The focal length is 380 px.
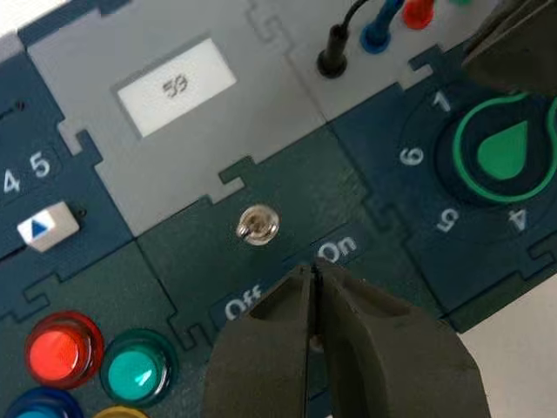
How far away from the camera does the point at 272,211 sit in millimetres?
166

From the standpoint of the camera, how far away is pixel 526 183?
0.475 ft

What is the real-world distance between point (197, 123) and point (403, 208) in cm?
9.9

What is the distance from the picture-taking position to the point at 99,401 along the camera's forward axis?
163 mm

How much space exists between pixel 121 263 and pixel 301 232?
0.08 meters

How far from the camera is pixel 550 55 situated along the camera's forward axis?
10.4 cm

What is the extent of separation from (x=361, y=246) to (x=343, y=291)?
0.07 metres

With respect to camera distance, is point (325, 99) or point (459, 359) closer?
point (459, 359)

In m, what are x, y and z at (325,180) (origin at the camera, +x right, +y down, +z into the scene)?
(0.021, -0.013, 0.167)

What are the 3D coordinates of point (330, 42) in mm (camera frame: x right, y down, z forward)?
(20, -65, 146)

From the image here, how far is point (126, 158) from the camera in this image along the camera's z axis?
169mm

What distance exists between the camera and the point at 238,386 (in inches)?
2.72

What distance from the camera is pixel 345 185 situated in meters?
0.17

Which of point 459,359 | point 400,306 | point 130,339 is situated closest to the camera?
point 459,359

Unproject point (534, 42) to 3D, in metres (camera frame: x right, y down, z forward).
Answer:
(0.072, -0.047, 0.103)

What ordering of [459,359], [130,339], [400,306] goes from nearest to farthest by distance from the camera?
1. [459,359]
2. [400,306]
3. [130,339]

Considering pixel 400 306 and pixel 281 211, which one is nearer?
pixel 400 306

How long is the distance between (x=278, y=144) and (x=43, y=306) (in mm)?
125

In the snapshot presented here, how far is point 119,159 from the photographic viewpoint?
0.555 ft

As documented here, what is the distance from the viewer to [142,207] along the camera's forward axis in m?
0.17

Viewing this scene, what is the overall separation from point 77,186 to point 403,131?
14.7 cm

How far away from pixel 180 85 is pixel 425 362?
150 mm

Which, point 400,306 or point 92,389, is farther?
point 92,389
